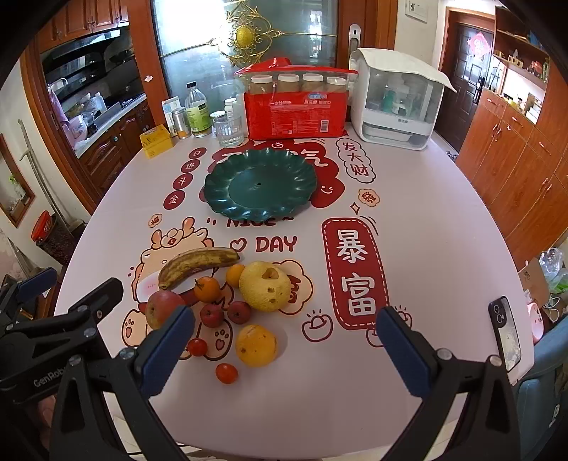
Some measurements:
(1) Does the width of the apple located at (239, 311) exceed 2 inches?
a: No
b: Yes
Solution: a
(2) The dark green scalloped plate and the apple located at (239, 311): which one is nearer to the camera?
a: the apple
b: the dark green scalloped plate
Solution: a
